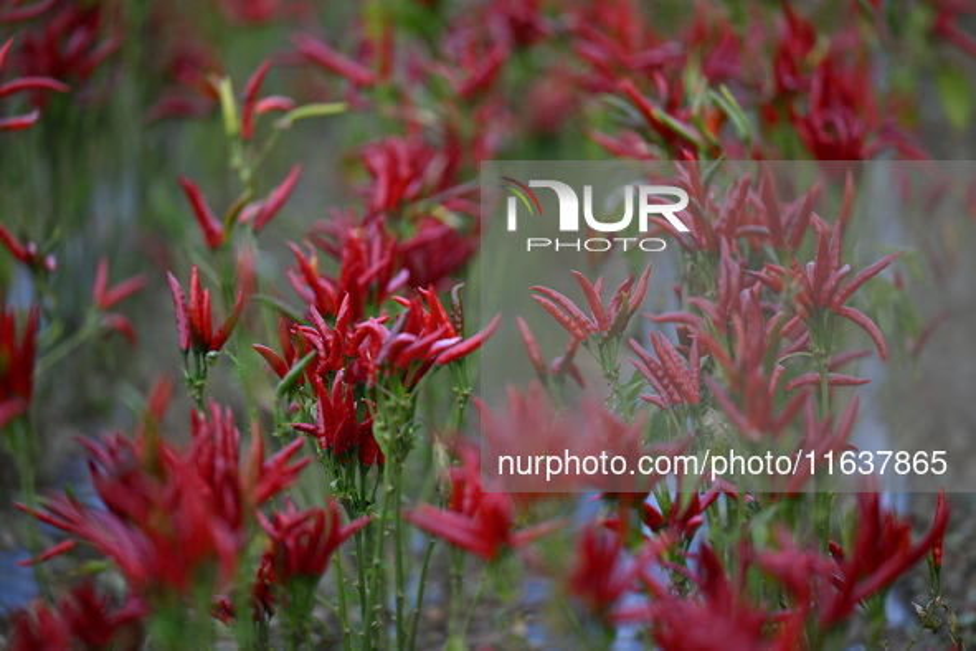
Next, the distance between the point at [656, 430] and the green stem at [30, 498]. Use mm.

422 mm.

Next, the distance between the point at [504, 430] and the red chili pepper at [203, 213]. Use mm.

302 mm.

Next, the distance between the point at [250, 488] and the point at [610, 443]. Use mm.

232 mm.

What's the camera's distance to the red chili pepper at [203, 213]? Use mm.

1163 mm.

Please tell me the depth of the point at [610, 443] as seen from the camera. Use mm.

982 mm.

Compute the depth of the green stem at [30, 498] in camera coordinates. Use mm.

1027 mm.

